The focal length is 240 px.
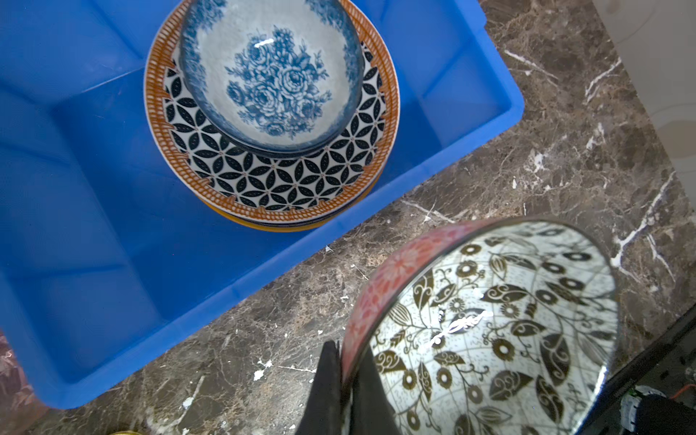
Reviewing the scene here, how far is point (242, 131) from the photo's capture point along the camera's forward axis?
17.3 centimetres

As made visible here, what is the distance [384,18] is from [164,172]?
0.275m

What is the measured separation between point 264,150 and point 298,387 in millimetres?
213

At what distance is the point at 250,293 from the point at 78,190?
0.194 m

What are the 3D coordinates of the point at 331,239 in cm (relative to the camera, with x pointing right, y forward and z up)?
(-0.8, 16.0, -1.3)

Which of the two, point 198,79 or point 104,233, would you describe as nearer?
point 198,79

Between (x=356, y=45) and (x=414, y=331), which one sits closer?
(x=414, y=331)

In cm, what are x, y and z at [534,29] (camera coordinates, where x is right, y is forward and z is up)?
(25.9, 33.1, 23.9)

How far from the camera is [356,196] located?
20.0 cm

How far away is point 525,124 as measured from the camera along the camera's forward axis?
314 mm

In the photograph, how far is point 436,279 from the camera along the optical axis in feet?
0.424

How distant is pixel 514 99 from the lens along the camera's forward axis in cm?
19.6

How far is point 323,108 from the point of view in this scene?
20.3 cm

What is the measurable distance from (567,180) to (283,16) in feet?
1.229

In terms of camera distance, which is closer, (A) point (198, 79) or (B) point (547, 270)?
(B) point (547, 270)

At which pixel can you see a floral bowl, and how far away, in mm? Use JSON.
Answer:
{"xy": [271, 75], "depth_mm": 203}

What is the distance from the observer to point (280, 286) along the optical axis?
0.806 feet

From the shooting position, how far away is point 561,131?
1.059 ft
